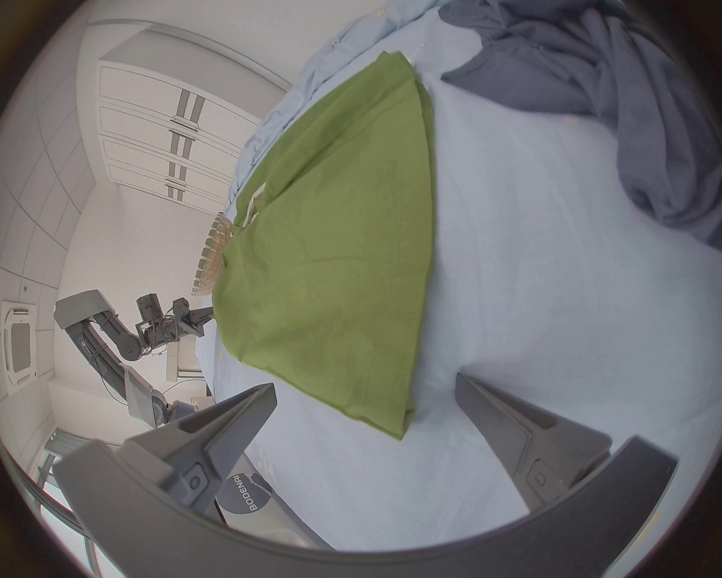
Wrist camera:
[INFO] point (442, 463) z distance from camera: 69 mm
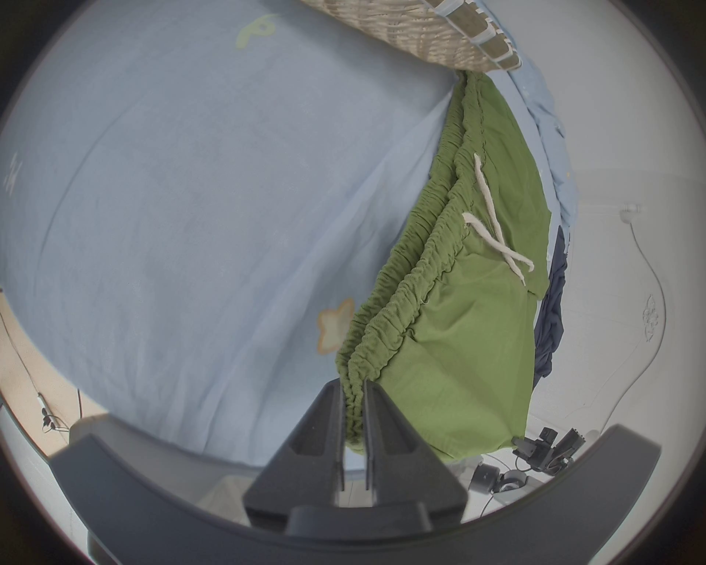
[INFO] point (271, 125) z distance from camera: 81 mm
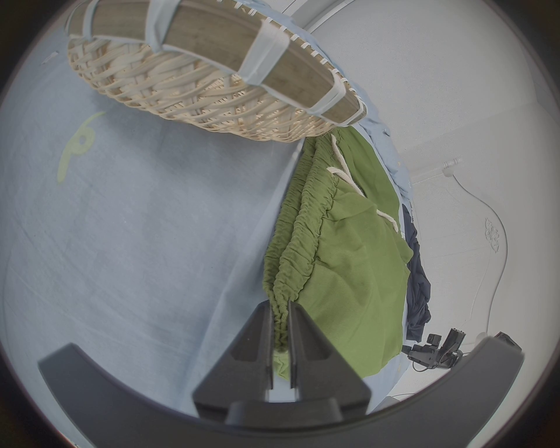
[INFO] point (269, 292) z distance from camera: 87 mm
